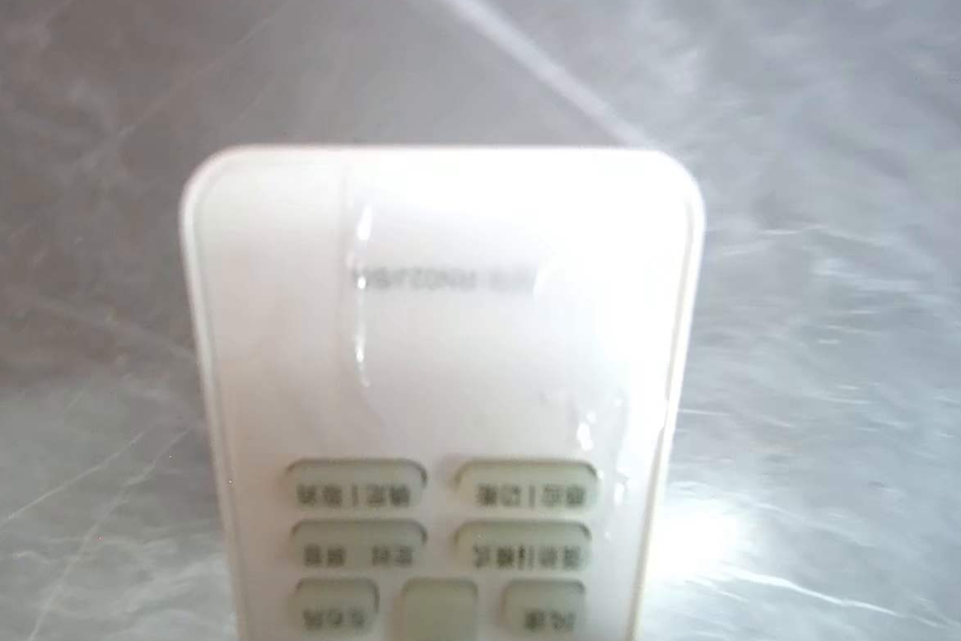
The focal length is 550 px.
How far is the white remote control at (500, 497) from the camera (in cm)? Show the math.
True span ≈ 4.8 cm
Endpoints: (219, 497), (660, 497)
Span in pixels = 660 − 219 = 441 px
Distance = focal length × true span / span in pixels = 550 × 4.8 / 441 = 6.0 cm
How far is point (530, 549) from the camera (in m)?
0.062
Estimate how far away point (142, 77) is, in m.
0.147
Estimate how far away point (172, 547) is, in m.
0.160
